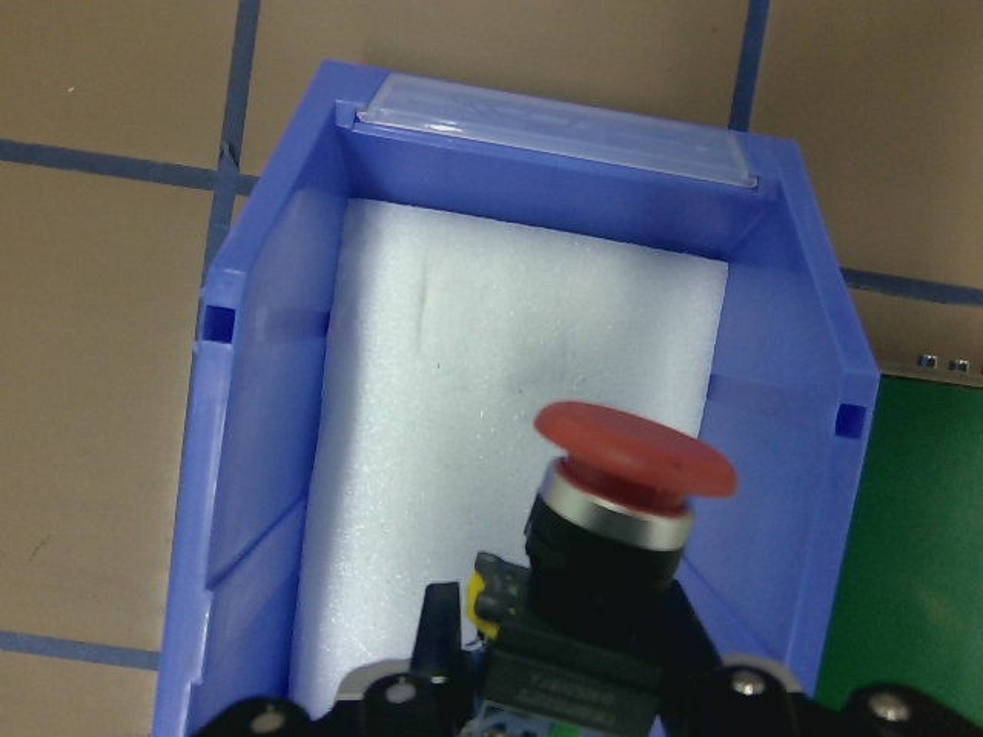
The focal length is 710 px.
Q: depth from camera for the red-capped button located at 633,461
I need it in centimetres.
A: 14.2 centimetres
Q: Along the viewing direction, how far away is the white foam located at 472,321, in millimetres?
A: 317 millimetres
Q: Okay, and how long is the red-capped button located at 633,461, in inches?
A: 1.7 inches
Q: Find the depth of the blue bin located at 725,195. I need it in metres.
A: 0.284 metres
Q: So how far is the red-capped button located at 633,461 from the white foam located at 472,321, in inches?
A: 7.2 inches
